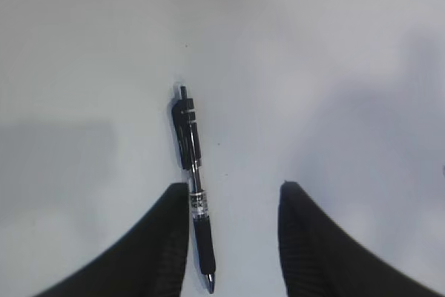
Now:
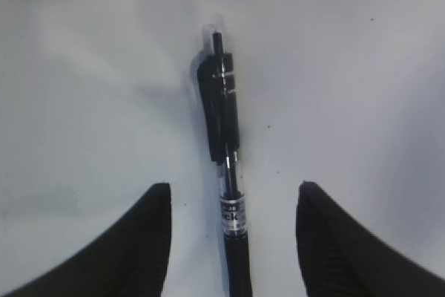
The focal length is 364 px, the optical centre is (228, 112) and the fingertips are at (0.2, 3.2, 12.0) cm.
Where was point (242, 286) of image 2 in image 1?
[208, 254]
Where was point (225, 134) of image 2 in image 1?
[191, 149]
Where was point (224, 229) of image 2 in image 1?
[193, 214]
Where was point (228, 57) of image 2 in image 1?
[190, 100]
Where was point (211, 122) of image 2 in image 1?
[181, 141]
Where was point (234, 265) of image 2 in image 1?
[201, 239]
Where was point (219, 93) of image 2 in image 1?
[186, 122]
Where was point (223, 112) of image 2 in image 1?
[189, 135]
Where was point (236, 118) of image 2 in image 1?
[197, 138]
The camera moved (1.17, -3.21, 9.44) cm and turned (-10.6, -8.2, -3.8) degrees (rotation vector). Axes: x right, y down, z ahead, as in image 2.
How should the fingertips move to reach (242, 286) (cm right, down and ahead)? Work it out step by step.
In image 1: (208, 254)
Lens distortion: small
Without the rotation = (208, 254) rotated by (10.6, 8.2, 3.8) degrees = (253, 181)
Shift in y = 181 − 286 = -105 px
Pixels from centre = 181 − 112 = 69 px
Depth = (focal length × move down − pixels from centre × move ahead) / shift = (364 × (-3.21) − 69 × 9.44) / (-105) = (-1168.44 − 651.36) / (-105) = -1819.8 / (-105) = 17.3 cm
Right of the camera = (x − centre x) × depth / focal length = (242 − 228) × 17.3 / 364 = 0.7 cm
Down from the camera = (y − centre y) × depth / focal length = (286 − 112) × 17.3 / 364 = 8.3 cm
Offset = (right, down, depth) − fingertips = (0.7, 8.3, 17.3) − (0.2, 3.2, 12.0) = (0.5, 5.1, 5.3) cm
Would the fingertips close on that exact spot? no
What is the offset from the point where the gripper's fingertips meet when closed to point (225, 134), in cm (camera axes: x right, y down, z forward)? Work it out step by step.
In image 1: (191, 149)
Lens distortion: small
Without the rotation = (191, 149) rotated by (10.6, 8.2, 3.8) degrees = (243, 81)
Shift in y = 81 − 134 = -53 px
Pixels from centre = 81 − 112 = -31 px
Depth = (focal length × move down − pixels from centre × move ahead) / shift = (364 × (-3.21) − (-31) × 9.44) / (-53) = (-1168.44 − (-292.64)) / (-53) = -875.8 / (-53) = 16.5 cm
Right of the camera = (x − centre x) × depth / focal length = (225 − 228) × 16.5 / 364 = -0.1 cm
Down from the camera = (y − centre y) × depth / focal length = (134 − 112) × 16.5 / 364 = 1.0 cm
Offset = (right, down, depth) − fingertips = (-0.1, 1.0, 16.5) − (0.2, 3.2, 12.0) = (-0.3, -2.2, 4.5) cm
Would the fingertips close on that exact spot? no
